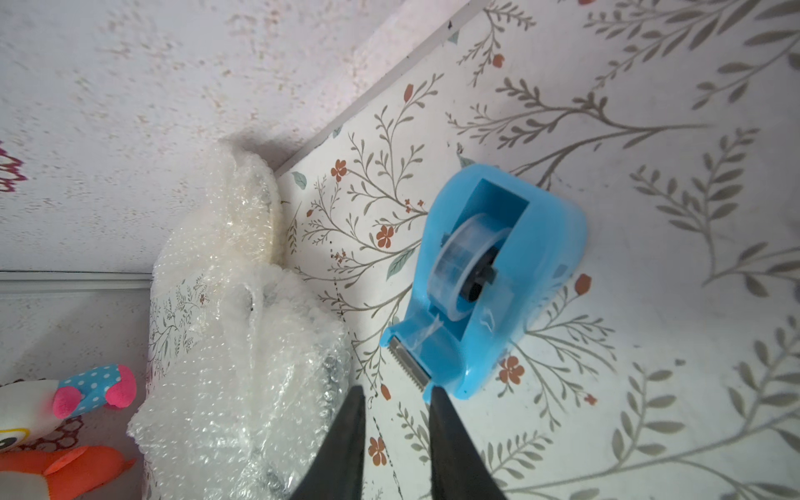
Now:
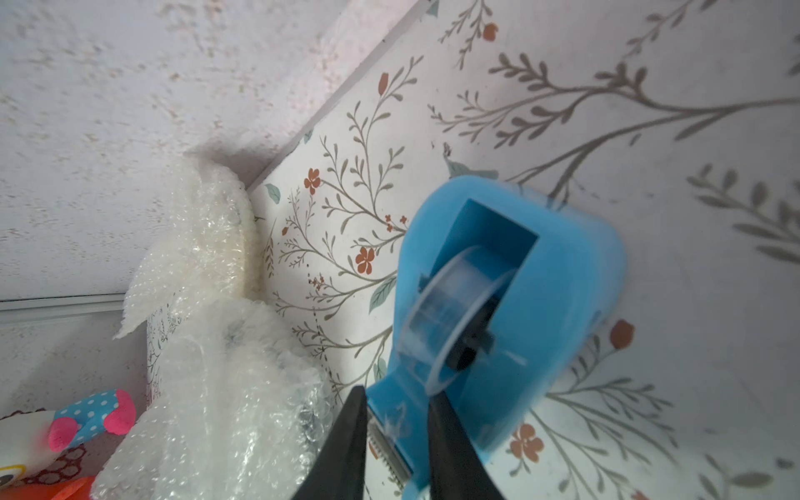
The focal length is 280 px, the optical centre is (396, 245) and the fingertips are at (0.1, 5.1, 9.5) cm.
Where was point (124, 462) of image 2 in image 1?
[157, 406]
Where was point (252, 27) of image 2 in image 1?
[299, 37]
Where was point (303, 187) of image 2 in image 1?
[330, 175]
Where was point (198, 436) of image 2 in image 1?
[243, 369]
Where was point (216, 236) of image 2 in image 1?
[249, 213]
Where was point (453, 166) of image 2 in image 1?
[464, 161]
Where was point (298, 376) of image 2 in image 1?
[326, 326]
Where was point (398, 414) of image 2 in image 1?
[420, 338]
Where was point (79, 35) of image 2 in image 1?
[158, 33]
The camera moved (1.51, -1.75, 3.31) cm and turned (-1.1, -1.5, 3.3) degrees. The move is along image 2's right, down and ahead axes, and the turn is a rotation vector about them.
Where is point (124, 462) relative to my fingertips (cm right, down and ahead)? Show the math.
In image 1: (157, 406)
Lens distortion: small
Corrected for the turn = (157, 406) rotated by (1.1, 1.5, -3.3) degrees = (181, 408)
Shift in x = 181 - 124 = 57 px
Pixels from centre = 181 - 396 = -215 px
Depth = (focal length · move right - pixels from centre · move ahead) / shift = (280 · 1.51 - (-215) · 3.31) / 57 = (422.8 - (-711.65)) / 57 = 1134.45 / 57 = 19.9 cm
Right of the camera ≈ -19.4 cm
Down from the camera ≈ 14.5 cm
Offset = (right, down, depth) - fingertips = (-19.4, 14.5, 19.9) - (0.1, 5.1, 9.5) = (-19.5, 9.4, 10.4) cm
Between the fingers? no
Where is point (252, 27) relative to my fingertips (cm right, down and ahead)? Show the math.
In image 1: (299, 37)
Lens distortion: small
Corrected for the turn = (299, 37) rotated by (1.1, 1.5, -3.3) degrees = (294, 36)
Shift in x = 294 - 252 = 42 px
Pixels from centre = 294 - 396 = -102 px
Depth = (focal length · move right - pixels from centre · move ahead) / shift = (280 · 1.51 - (-102) · 3.31) / 42 = (422.8 - (-337.62)) / 42 = 760.42 / 42 = 18.1 cm
Right of the camera ≈ -9.4 cm
Down from the camera ≈ -13.2 cm
Offset = (right, down, depth) - fingertips = (-9.4, -13.2, 18.1) - (0.1, 5.1, 9.5) = (-9.5, -18.3, 8.6) cm
Between the fingers? no
